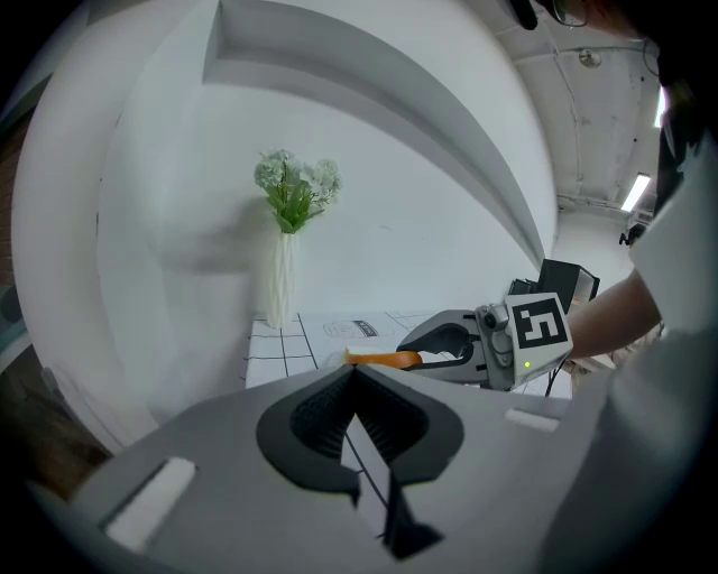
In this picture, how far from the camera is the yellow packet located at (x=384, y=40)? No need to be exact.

can't see any yellow packet

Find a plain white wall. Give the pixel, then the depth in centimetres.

(x=449, y=213), 60 cm

